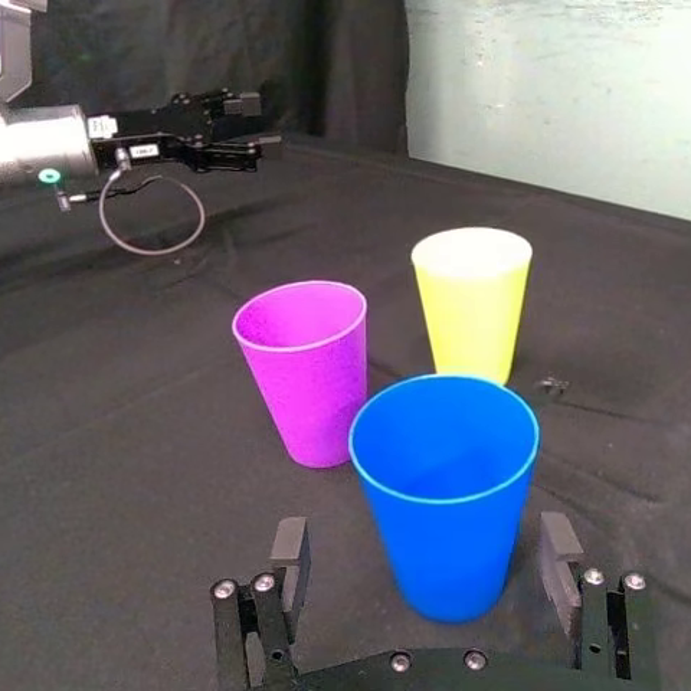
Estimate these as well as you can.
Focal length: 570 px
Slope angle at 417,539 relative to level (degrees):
82
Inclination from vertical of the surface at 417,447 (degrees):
6
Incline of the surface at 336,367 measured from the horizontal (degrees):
83
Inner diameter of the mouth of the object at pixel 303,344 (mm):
59
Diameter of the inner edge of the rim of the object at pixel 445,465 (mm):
62
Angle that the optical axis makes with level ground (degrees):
33
